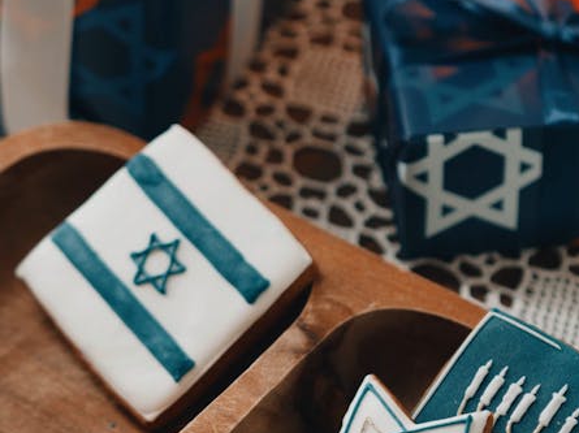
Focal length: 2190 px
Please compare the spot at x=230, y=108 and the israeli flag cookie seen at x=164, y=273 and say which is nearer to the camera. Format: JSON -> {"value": "israeli flag cookie seen at x=164, y=273"}
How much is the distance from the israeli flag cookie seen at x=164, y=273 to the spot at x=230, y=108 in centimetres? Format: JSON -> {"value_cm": 13.0}
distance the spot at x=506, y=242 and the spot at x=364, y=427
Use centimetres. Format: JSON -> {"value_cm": 12.8}
